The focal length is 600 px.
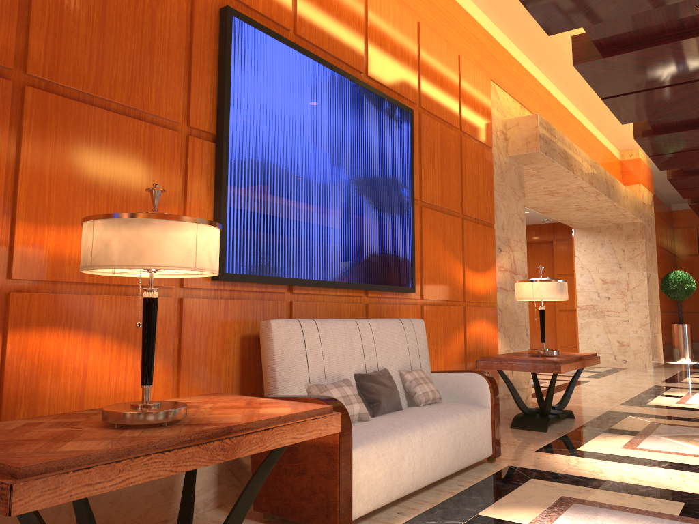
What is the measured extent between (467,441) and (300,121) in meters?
2.15

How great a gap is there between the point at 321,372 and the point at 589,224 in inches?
392

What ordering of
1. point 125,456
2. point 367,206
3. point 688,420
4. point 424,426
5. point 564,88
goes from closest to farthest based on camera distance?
1. point 125,456
2. point 424,426
3. point 367,206
4. point 688,420
5. point 564,88

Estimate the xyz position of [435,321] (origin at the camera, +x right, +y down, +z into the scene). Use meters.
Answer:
(0.71, 0.69, 4.98)

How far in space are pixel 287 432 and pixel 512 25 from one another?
5.92 m

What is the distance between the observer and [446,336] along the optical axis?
5.11m

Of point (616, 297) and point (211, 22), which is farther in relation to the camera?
point (616, 297)

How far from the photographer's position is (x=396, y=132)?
458 cm

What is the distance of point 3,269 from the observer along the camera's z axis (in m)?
2.25

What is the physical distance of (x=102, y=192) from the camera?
8.45 feet

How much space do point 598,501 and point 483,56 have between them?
4582 millimetres

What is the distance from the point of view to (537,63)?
7760mm

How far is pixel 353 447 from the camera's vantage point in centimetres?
274

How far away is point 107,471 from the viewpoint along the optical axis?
5.13 feet

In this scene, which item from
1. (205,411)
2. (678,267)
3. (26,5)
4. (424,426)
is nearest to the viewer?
(205,411)

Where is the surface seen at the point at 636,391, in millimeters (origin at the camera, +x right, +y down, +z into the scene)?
(3659, 1966, 7710)

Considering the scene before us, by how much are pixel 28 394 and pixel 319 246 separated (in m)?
1.84

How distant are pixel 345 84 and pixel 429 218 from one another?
1475 millimetres

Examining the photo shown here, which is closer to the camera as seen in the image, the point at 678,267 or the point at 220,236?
the point at 220,236

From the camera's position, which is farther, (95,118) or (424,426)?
(424,426)

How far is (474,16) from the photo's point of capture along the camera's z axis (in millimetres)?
6275

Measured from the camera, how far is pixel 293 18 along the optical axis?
12.4 feet

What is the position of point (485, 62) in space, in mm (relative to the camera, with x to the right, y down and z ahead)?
(1437, -1851, 6380)
